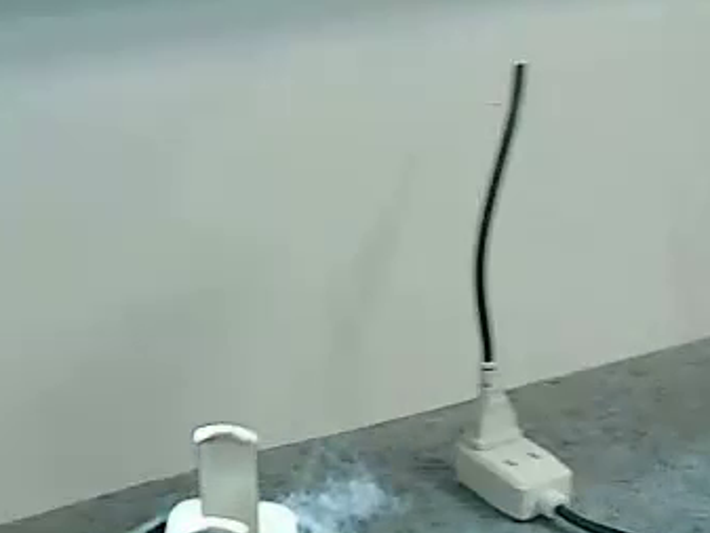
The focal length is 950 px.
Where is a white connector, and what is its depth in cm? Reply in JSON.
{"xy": [502, 466], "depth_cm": 43.7}
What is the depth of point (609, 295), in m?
0.560
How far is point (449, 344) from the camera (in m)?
0.535
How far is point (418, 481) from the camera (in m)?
0.466
